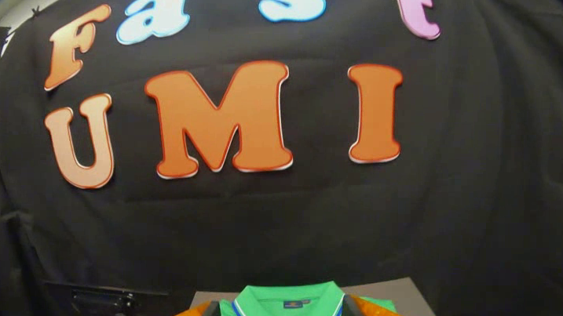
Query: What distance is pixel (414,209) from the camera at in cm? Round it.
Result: Approximately 81 centimeters
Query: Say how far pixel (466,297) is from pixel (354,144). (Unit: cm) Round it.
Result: Approximately 128 centimeters
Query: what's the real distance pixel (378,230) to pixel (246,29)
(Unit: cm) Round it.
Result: Approximately 88 centimeters
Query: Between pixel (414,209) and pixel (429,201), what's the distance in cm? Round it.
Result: Approximately 7 centimeters
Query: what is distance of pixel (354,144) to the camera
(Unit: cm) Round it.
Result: Approximately 75 centimeters
